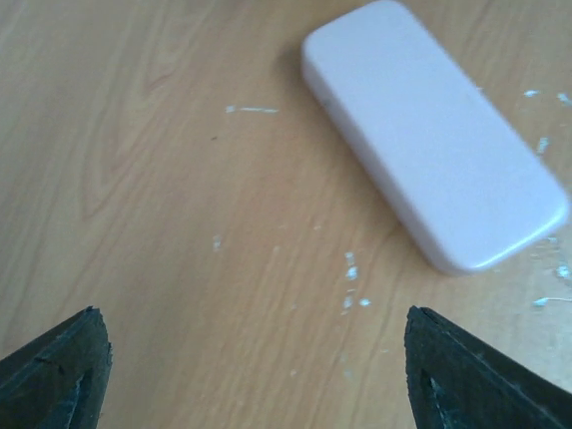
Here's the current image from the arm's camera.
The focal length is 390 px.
the pale pink case width (real): 2.8 inches
true length of the pale pink case: 6.3 inches
the pale pink case z-depth: 7.5 inches
